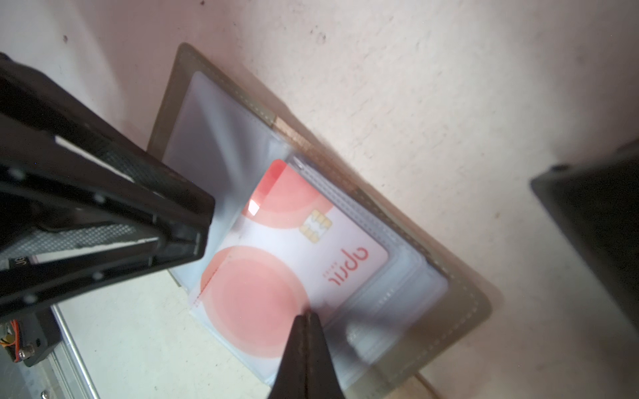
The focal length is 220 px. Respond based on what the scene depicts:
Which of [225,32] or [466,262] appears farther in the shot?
[225,32]

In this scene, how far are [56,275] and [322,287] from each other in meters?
0.085

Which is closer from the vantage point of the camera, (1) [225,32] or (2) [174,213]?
(2) [174,213]

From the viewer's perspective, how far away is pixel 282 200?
3.50 inches

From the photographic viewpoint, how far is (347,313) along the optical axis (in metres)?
0.088

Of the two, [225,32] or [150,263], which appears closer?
[150,263]

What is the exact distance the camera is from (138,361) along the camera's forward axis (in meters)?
0.165

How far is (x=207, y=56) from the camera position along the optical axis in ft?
0.354

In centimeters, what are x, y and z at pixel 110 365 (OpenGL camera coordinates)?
(-16.2, -12.8, -18.2)

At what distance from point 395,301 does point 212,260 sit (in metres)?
0.080

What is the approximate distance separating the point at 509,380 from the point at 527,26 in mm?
106

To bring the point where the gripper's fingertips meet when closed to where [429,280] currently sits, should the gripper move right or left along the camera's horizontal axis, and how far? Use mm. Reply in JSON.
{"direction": "right", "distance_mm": 43}

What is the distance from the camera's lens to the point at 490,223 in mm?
73

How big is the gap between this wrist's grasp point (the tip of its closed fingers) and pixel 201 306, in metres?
0.055

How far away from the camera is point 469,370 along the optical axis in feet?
0.270

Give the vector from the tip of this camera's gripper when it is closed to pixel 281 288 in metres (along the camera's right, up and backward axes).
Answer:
(-0.011, 0.015, -0.002)

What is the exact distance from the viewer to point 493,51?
0.067 m

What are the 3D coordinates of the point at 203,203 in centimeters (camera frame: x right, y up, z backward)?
(-4.4, -0.2, -9.3)

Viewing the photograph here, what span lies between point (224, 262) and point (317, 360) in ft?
0.189

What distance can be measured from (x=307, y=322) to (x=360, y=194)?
0.168 feet

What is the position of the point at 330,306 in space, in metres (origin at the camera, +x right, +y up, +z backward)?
(0.009, -0.040, -0.090)

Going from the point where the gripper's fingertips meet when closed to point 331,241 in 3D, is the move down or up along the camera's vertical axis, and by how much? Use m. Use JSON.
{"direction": "up", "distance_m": 0.035}

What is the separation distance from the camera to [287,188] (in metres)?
0.087

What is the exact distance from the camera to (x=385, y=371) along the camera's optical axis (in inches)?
3.44

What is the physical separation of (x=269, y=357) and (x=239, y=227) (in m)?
0.059
